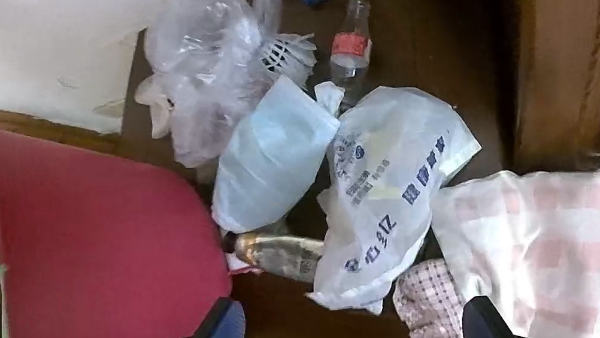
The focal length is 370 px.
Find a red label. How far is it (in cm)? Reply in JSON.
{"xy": [351, 48], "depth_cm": 26.5}
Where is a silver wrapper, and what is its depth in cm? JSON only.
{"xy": [282, 252], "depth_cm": 27.9}
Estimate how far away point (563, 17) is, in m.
0.130
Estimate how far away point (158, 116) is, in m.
0.355
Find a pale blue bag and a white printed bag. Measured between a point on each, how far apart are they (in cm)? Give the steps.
Pale blue bag: at (276, 156), depth ≈ 22.4 cm
White printed bag: at (396, 192), depth ≈ 20.4 cm
Offset across the image ≈ 7.5 cm
Depth offset = 22.4 − 20.4 = 2.0 cm
Straight-line distance = √(offset across the image² + depth offset²) = √(7.5² + 2.0²) = 7.8 cm
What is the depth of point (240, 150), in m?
0.222
